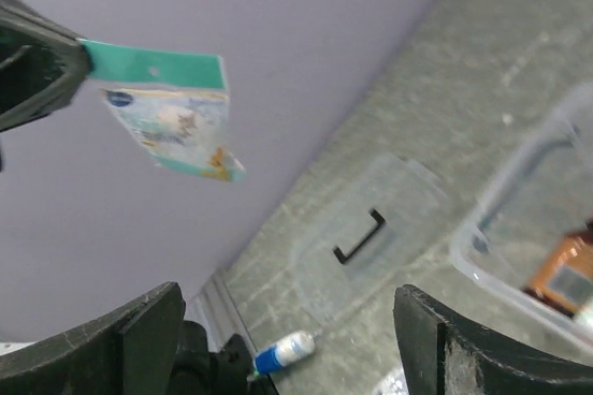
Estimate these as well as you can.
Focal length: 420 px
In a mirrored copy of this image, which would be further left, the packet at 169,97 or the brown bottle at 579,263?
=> The brown bottle.
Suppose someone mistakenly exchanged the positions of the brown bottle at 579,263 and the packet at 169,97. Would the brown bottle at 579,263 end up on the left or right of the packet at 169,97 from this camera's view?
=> Left.
